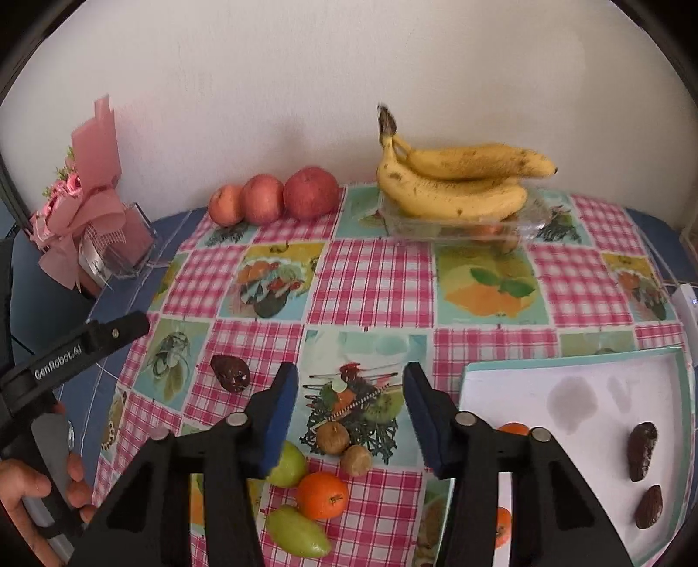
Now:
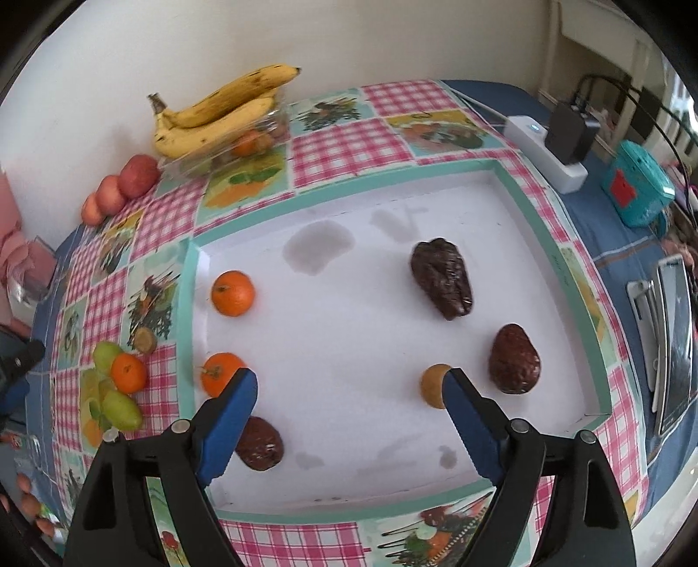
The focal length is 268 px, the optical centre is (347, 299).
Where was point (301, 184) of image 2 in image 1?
[560, 324]
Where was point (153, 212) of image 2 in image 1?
[345, 261]
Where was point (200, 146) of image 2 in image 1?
[455, 217]
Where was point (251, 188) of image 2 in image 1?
[505, 301]
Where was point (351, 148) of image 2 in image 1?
[592, 292]
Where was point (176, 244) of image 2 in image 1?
[404, 337]
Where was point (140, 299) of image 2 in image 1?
[331, 387]
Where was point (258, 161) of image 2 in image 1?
[500, 260]
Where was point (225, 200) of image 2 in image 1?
[476, 305]
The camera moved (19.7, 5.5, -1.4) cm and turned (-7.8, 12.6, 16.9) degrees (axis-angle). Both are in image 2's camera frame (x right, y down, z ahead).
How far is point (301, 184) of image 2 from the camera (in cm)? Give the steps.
In image 1: (560, 324)
Lens distortion: too large to triangulate
Depth by eye ≈ 24.9 cm
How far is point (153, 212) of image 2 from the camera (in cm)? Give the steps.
In image 1: (345, 261)
Lens distortion: too large to triangulate
Depth by eye ≈ 30.0 cm
